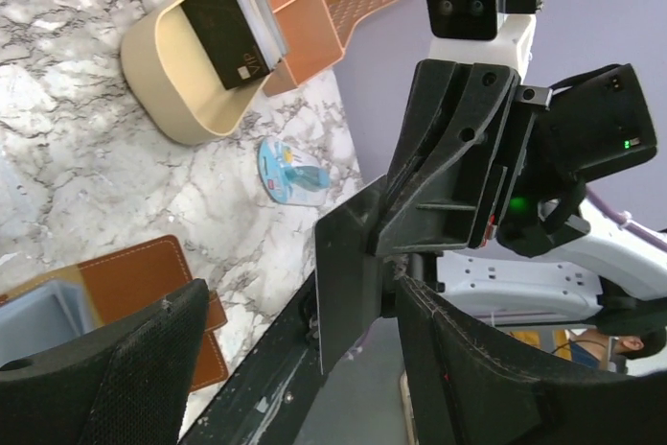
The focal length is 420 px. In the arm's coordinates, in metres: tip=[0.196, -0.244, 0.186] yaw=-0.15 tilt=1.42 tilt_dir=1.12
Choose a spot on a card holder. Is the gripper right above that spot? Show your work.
Card holder: at (125, 278)
Going straight down, the gripper lands at: (24, 319)
Error right in the image ~ 0.036 m
Error up in the image ~ 0.028 m
Image right, in the arm's axes = (cos(yaw), sin(yaw)) = (cos(-0.15), sin(-0.15)) = (0.989, -0.149)
Image up, in the arm's axes = (-sin(yaw), cos(yaw)) = (0.149, 0.989)
Move = error right * image right + error up * image up = 0.036 * (0.989, -0.149) + 0.028 * (0.149, 0.989) = (0.040, 0.022) m
New position = tip + move = (0.196, -0.244) + (0.040, 0.022) = (0.236, -0.222) m
Distance to move = sqrt(0.040**2 + 0.022**2) = 0.046 m
Lined up (within 0.02 m)? 0.046 >= 0.02, so no
